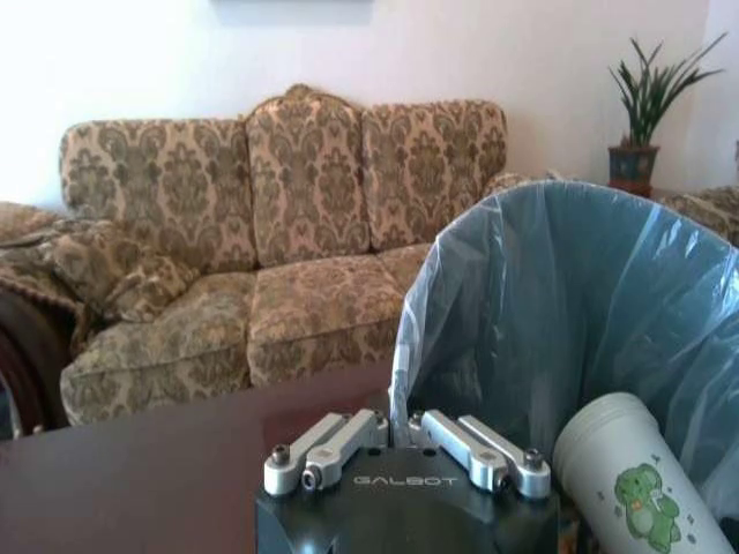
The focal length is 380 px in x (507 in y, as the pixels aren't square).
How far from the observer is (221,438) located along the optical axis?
730 mm

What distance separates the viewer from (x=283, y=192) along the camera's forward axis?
1729mm

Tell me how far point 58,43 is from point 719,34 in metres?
3.701

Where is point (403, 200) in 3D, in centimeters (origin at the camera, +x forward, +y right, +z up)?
(182.0, 14.3, 29.2)

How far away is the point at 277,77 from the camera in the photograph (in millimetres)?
1914

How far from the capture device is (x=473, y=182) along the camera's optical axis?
1.894m

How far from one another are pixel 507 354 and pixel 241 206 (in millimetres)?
1642

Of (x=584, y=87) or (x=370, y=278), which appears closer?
(x=370, y=278)

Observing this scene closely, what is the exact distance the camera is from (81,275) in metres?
1.213

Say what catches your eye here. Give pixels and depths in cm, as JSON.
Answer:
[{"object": "cup", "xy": [628, 486], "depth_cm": 22.1}]

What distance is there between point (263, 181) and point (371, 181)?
0.500 m

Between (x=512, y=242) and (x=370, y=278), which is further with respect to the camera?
(x=370, y=278)

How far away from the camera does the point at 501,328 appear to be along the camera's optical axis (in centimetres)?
22.7

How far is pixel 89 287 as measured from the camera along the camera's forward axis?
4.008 ft

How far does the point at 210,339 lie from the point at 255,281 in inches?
18.29

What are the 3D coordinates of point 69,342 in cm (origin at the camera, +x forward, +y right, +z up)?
(115.9, -94.6, -14.5)

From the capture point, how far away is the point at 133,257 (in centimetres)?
137.4

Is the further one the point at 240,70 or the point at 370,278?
the point at 240,70
